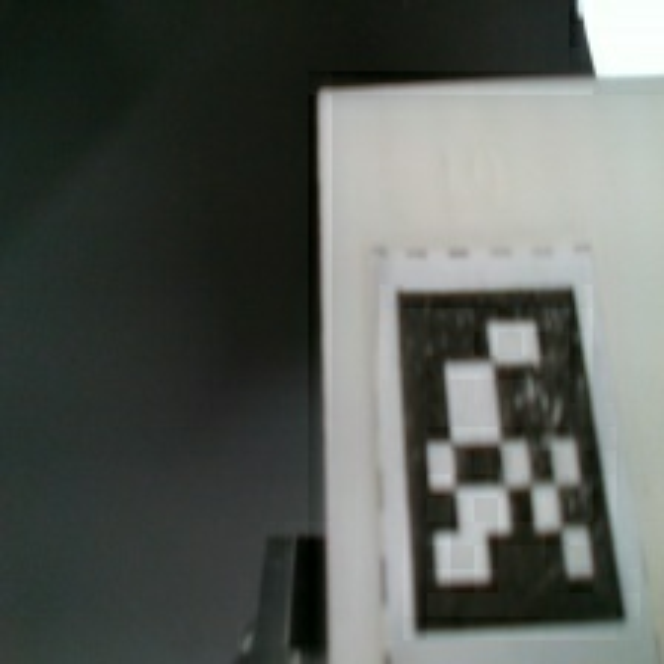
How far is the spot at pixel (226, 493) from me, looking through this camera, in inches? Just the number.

6.4

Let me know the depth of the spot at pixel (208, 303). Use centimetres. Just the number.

15.4

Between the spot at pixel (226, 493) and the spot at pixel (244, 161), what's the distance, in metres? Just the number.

0.064

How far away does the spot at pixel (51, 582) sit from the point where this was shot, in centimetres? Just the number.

15.0

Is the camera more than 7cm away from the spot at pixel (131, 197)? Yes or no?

Yes.

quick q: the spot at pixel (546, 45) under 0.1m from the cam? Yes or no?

No.

